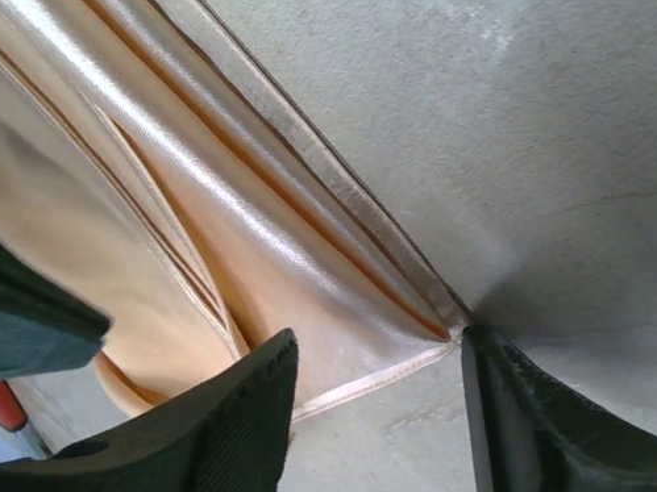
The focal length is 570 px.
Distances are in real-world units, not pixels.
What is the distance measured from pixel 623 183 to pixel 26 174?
215 millimetres

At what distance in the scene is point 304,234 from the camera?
155 millimetres

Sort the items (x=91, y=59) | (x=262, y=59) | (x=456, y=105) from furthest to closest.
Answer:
(x=91, y=59)
(x=262, y=59)
(x=456, y=105)

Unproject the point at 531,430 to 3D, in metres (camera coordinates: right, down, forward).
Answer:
(0.033, 0.030, 0.088)

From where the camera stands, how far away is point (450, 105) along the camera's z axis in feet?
0.38

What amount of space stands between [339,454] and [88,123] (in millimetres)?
149

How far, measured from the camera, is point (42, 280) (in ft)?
0.57

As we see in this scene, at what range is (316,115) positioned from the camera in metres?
0.14

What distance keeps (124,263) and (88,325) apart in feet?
0.19

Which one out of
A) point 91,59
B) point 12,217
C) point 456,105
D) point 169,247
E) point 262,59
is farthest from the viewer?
point 12,217

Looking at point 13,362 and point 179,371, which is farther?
point 179,371

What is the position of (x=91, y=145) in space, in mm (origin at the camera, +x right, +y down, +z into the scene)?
(-74, -32, 192)

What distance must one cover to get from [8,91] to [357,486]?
0.19 meters

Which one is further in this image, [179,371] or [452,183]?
[179,371]

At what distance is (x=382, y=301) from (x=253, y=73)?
0.07 metres

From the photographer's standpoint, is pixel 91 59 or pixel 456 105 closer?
pixel 456 105

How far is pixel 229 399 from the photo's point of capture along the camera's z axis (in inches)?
3.96

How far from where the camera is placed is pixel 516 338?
13.9 centimetres

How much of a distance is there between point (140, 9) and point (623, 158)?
121 mm

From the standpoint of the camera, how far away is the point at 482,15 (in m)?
0.10

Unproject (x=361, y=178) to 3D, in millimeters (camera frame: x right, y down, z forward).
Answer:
(9, -17, 140)

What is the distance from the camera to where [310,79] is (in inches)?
5.22

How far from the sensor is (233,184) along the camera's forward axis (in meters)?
0.16
